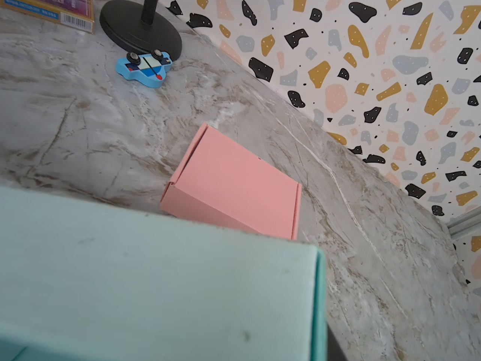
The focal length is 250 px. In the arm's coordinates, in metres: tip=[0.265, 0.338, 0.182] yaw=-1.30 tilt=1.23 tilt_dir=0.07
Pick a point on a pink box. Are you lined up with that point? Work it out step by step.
Pink box: pixel (225, 189)
Spot straight below the gripper: (272, 324)
Error right in the picture ≈ 0.011 m (measured in the arm's xy plane; from this camera angle, the point appears left of the landing spot)
Error up in the picture ≈ 0.153 m
Picture right, in the arm's axes = (cos(yaw), sin(yaw)) = (cos(-1.30), sin(-1.30)) = (0.267, -0.964)
Picture up, in the arm's axes = (-sin(yaw), cos(yaw)) = (0.964, 0.267)
Move = error right * picture right + error up * picture up = 0.011 * (0.267, -0.964) + 0.153 * (0.964, 0.267) = (0.150, 0.030) m
New position = tip + move = (0.265, 0.338) + (0.150, 0.030) = (0.415, 0.368) m
Distance to move = sqrt(0.150^2 + 0.030^2) = 0.153 m
Lined up (within 0.02 m)? 0.153 >= 0.02, so no
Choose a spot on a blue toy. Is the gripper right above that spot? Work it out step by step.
Blue toy: pixel (145, 68)
Spot straight below the gripper: (272, 324)
Error right in the picture ≈ -0.117 m
Error up in the picture ≈ 0.307 m
Picture right, in the arm's axes = (cos(yaw), sin(yaw)) = (cos(-1.30), sin(-1.30)) = (0.267, -0.964)
Picture up, in the arm's axes = (-sin(yaw), cos(yaw)) = (0.964, 0.267)
Move = error right * picture right + error up * picture up = -0.117 * (0.267, -0.964) + 0.307 * (0.964, 0.267) = (0.265, 0.195) m
New position = tip + move = (0.265, 0.338) + (0.265, 0.195) = (0.530, 0.533) m
Distance to move = sqrt(0.265^2 + 0.195^2) = 0.329 m
Lined up (within 0.02 m)? 0.329 >= 0.02, so no
